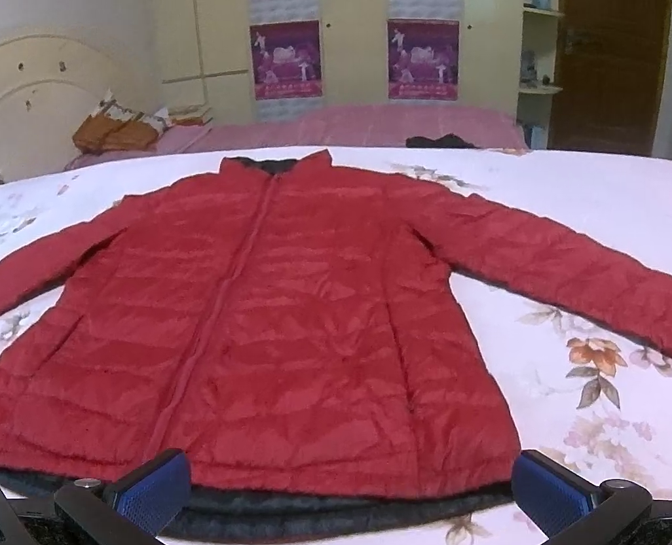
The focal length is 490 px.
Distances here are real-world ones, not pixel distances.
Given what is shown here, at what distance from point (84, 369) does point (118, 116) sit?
2.085m

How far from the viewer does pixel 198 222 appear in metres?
0.612

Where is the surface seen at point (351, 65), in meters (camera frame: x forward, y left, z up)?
(2.549, -0.076, 1.147)

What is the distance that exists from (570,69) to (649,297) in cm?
278.3

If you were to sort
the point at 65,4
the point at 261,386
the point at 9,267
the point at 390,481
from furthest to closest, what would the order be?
1. the point at 65,4
2. the point at 9,267
3. the point at 261,386
4. the point at 390,481

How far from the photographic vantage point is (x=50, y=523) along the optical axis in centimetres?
7.4

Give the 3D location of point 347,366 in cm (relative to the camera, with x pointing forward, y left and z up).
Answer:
(36.5, -0.8, -7.0)

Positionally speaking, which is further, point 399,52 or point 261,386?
point 399,52

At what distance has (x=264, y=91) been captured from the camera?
2686 millimetres

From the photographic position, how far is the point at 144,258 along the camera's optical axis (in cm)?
53.9

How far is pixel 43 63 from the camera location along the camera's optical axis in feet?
5.441

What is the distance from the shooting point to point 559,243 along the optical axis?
1.714 feet

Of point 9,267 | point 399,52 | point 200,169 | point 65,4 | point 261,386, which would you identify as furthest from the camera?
point 399,52

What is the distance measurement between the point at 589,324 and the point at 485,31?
7.864 feet

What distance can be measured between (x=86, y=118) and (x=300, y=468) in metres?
2.228

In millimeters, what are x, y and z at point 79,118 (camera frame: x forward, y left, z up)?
(1954, 1160, 735)

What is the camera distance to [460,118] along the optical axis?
2.086 meters

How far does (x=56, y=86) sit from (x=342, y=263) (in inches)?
75.89

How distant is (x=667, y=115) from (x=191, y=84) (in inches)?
119.57

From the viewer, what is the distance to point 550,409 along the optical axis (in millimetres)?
334

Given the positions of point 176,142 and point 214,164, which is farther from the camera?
point 176,142

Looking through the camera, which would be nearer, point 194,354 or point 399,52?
point 194,354

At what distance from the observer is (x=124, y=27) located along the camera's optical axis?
222.5 centimetres
